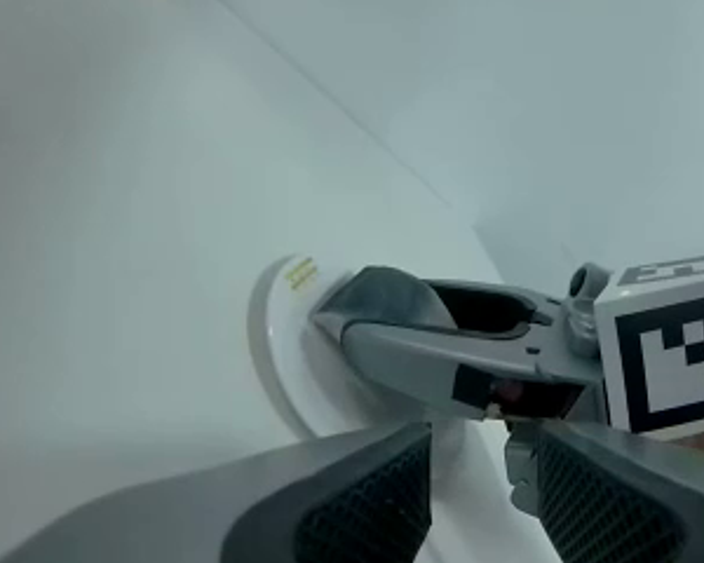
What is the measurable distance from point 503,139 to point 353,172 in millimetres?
344

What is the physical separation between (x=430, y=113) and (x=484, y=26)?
0.165 meters

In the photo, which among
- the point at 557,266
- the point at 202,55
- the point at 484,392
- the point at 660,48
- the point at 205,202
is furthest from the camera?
the point at 557,266

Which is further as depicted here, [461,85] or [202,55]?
[461,85]

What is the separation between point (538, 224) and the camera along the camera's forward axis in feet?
2.504

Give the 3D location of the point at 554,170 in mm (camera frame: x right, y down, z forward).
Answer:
(419, -240, 640)

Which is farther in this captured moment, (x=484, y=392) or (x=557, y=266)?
(x=557, y=266)

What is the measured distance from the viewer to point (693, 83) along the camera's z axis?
457 mm

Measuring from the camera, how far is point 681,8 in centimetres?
34.2

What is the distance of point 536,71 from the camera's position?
1.560ft

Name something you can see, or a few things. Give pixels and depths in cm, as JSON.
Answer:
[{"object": "plate", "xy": [280, 348], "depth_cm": 19.6}]

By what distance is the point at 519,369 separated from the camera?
0.137m

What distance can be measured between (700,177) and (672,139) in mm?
284

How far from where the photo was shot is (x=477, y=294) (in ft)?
0.752

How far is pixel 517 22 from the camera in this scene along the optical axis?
16.32 inches

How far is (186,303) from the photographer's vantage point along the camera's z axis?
0.175 meters

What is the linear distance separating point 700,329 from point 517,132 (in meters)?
0.595

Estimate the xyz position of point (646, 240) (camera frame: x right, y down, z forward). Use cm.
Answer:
(95.6, -12.1, 88.8)
